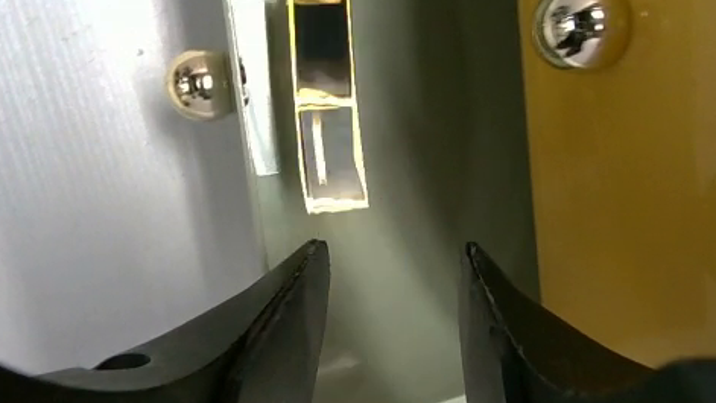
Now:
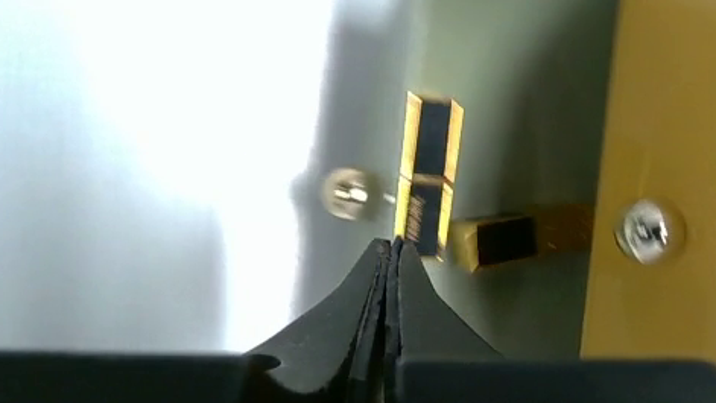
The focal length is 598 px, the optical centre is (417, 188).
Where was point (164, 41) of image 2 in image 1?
out of view
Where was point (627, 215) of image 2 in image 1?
[543, 8]
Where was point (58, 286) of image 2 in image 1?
out of view
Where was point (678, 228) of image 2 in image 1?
[616, 6]
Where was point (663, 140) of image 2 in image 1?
out of view
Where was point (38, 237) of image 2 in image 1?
out of view
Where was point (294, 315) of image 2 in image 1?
[198, 253]
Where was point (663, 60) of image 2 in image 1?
out of view
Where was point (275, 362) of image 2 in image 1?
on the gripper
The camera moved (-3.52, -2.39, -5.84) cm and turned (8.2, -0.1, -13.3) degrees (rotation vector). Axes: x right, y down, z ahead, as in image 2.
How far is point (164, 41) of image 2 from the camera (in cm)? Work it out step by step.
Same point in image 1: out of view, so can't triangulate
Depth by eye ≈ 27.4 cm
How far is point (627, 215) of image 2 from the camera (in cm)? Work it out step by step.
Same point in image 1: (543, 8)
Lens distortion: small
Corrected for the turn = (543, 8) rotated by (-8.2, 0.1, 13.3) degrees = (568, 130)
Parallax in y = 130 - 215 = -85 px
Pixels from centre = 130 - 188 = -58 px
Depth = (focal length · move down - pixels from centre · move ahead) / parallax = (598 · (-2.39) - (-58) · (-5.84)) / (-85) = (-1429.22 - 338.72) / (-85) = -1767.94 / (-85) = 20.8 cm
